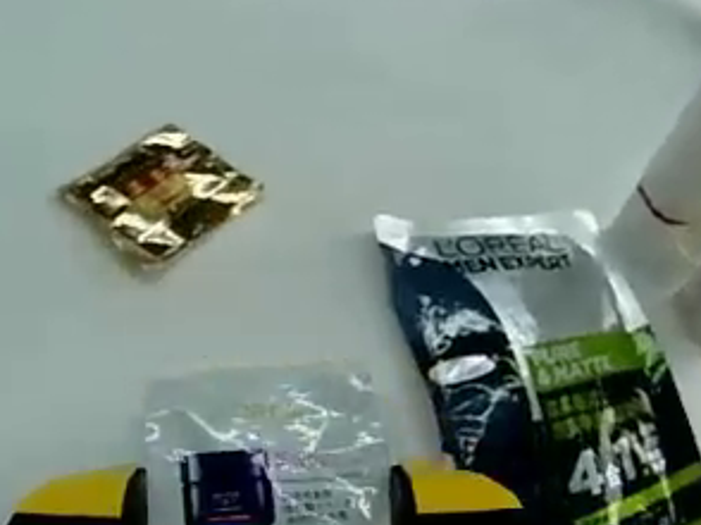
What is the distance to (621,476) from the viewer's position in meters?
0.155

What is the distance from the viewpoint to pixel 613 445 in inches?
6.35

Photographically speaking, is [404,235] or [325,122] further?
[325,122]

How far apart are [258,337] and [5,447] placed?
92 millimetres

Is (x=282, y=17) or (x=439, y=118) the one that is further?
(x=282, y=17)

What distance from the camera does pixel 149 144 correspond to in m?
0.210

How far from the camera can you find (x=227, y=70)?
0.257m

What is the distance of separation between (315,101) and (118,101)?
0.335ft

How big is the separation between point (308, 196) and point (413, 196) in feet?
0.153

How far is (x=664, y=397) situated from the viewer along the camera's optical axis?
17.6cm

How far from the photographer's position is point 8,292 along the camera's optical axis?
15.3 cm

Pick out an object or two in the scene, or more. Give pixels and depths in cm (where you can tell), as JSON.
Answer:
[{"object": "clear sachet", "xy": [263, 468]}, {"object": "dark green-and-black pouch", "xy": [542, 385], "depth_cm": 17.0}, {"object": "gold foil sachet", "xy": [160, 194], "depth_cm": 19.3}]

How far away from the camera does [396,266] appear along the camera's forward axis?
0.191 m

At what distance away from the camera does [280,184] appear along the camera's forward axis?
21.0 cm

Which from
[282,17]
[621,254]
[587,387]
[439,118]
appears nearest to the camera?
[587,387]

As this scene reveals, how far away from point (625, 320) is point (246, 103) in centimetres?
20.7

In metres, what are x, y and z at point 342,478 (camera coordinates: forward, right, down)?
(0.123, 0.000, 0.056)

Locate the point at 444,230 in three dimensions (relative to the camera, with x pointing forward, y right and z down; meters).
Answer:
(0.211, 0.040, -0.013)
